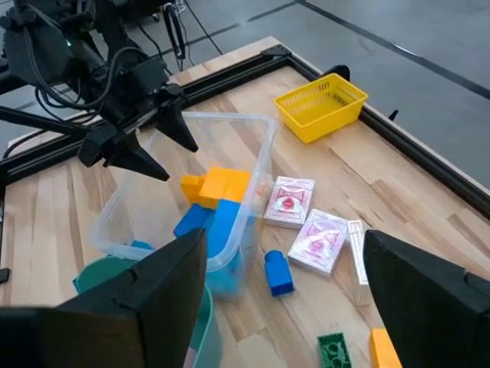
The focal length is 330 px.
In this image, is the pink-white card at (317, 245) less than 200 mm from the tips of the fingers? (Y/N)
N
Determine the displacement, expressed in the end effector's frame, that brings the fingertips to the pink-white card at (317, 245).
7.9 cm right / 19.7 cm down / 32.7 cm forward
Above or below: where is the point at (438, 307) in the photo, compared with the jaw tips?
below
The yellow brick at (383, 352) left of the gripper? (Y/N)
N
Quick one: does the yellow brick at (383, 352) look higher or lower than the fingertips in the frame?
lower
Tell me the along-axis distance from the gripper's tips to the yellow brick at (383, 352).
18.8 cm
